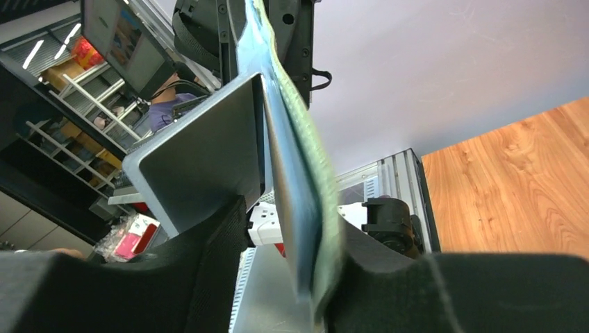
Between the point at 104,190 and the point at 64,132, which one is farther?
the point at 104,190

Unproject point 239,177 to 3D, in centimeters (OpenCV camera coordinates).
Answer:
(-2.4, 0.6, 13.8)

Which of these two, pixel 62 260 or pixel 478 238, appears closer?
pixel 62 260

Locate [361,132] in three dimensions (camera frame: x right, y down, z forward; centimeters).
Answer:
(17.2, -7.9, 73.6)

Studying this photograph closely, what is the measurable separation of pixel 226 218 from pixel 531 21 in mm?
661

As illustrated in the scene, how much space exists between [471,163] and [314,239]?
24.41 inches

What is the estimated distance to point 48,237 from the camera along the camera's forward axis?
10.888 feet

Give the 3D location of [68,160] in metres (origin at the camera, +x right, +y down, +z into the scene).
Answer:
(-2.964, -0.055, 3.926)

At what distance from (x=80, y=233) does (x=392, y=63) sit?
13.107 feet

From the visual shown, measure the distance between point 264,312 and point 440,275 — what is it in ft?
2.326

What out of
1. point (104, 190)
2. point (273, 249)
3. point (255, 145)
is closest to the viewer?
point (255, 145)

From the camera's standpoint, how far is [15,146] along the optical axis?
139.19 inches

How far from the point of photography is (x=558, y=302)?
0.031m

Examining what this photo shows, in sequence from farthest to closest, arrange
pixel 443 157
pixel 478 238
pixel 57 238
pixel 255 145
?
1. pixel 57 238
2. pixel 443 157
3. pixel 478 238
4. pixel 255 145

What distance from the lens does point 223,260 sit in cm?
9.7

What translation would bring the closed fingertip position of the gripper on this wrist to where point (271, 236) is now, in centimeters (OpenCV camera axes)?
(-2.8, 9.9, 34.5)

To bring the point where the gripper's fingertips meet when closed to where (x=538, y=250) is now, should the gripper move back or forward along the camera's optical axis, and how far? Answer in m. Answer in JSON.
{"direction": "forward", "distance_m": 0.275}

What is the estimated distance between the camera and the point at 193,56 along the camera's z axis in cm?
31.6

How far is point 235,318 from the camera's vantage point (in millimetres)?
705

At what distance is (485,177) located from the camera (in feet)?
1.833

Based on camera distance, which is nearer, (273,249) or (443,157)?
(443,157)

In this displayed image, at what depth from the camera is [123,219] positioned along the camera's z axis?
11.832ft

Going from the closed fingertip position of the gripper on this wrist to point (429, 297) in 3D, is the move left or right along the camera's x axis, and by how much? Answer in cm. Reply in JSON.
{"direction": "right", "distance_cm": 2.1}

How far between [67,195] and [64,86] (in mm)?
1346

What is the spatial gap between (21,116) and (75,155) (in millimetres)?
697

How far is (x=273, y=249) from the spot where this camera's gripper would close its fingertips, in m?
0.681

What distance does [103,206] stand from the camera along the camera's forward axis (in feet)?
13.071
